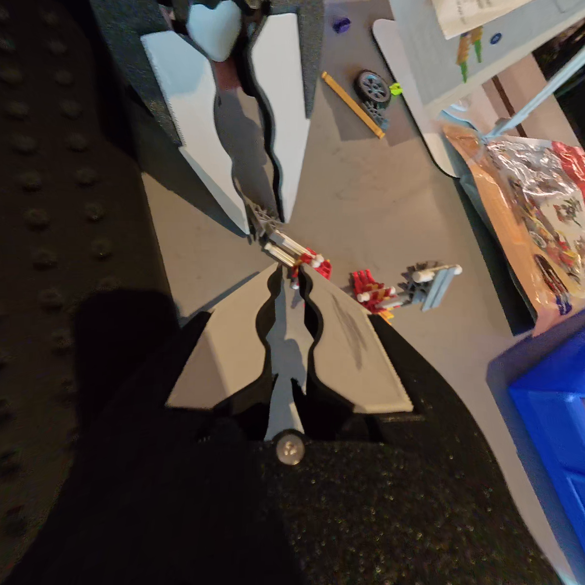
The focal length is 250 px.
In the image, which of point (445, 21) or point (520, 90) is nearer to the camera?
point (445, 21)

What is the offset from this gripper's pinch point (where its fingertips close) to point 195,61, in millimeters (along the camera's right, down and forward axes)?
(-44, -89, -42)

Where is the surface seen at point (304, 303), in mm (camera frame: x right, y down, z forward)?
(9, 8, 183)

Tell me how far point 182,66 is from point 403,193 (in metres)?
0.21

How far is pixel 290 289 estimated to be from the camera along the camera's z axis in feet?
0.60

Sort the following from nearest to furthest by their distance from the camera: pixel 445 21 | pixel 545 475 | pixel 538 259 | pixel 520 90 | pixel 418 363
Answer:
pixel 418 363 < pixel 445 21 < pixel 545 475 < pixel 538 259 < pixel 520 90

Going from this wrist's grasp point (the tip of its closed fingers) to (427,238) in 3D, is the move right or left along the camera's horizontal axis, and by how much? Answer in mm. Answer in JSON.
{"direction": "right", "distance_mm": 135}

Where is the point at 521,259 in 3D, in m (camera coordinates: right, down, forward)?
(0.234, -0.034, 0.250)

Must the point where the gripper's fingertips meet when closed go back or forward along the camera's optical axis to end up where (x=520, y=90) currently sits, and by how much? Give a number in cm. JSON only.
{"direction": "forward", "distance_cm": 24.7}

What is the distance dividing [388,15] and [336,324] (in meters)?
0.45

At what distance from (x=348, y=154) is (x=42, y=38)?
22.3cm

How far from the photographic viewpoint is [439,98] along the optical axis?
8.42 inches

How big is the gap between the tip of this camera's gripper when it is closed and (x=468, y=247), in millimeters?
220

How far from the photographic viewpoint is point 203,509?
4.3 cm

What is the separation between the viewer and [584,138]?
96.5 cm

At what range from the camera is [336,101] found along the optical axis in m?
0.25

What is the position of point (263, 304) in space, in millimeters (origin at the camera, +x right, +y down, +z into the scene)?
(-12, 5, 100)

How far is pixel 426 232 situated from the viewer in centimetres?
24.7

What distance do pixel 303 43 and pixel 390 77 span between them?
0.25 m

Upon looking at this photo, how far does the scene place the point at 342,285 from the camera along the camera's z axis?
200 millimetres

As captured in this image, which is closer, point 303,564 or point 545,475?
point 303,564

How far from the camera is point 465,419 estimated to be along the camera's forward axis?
0.201 feet

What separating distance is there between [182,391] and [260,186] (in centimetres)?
17.3

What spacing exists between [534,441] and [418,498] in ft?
0.91

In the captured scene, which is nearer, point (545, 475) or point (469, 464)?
point (469, 464)

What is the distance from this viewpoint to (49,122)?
13.7 centimetres

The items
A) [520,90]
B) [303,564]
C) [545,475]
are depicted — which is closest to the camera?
[303,564]
